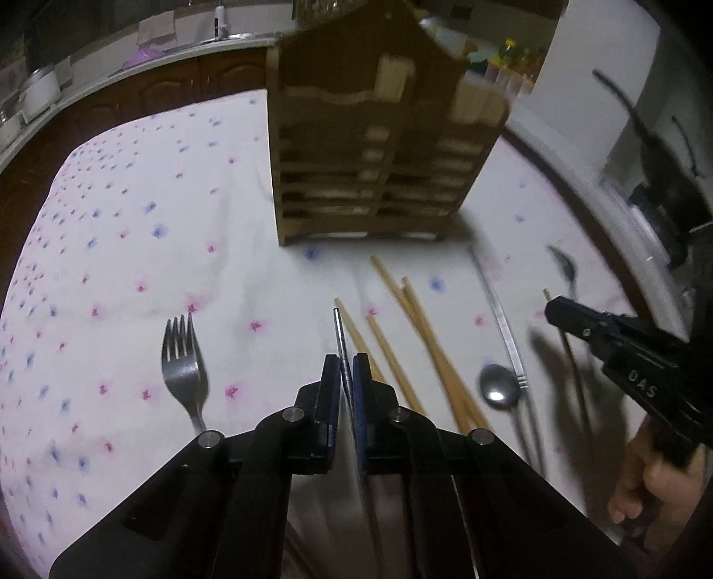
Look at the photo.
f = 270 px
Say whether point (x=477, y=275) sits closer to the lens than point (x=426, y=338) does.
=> No.
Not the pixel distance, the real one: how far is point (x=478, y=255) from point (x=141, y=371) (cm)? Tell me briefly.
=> It comes to 28.1 centimeters.
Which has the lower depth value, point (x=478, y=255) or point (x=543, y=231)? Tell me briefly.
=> Going with point (x=478, y=255).
